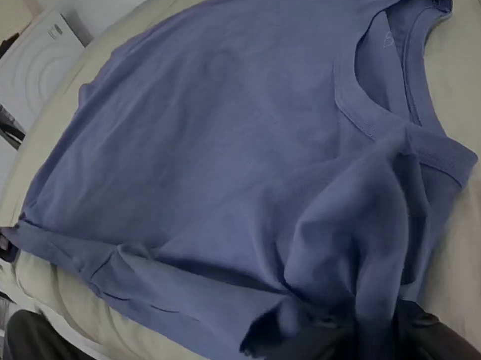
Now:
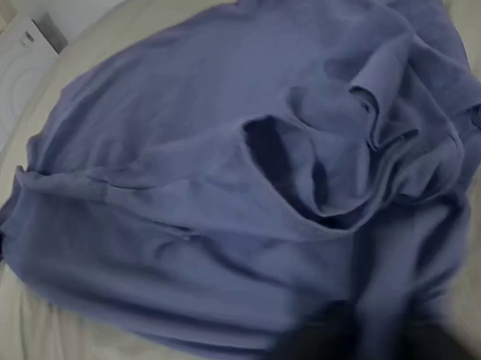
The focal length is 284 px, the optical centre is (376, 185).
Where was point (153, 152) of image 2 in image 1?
[231, 42]
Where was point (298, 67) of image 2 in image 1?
out of view
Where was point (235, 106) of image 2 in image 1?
[291, 16]
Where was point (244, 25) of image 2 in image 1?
out of view
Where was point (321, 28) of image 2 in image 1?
out of view
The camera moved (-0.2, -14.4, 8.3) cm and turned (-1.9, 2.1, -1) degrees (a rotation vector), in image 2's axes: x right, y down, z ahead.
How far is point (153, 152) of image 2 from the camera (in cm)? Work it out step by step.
Match in image 1: (231, 42)
Lens distortion: too large to triangulate
Depth: about 16.6 cm
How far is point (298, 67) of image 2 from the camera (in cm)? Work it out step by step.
Match in image 1: out of view, so can't triangulate
Depth: about 18.1 cm
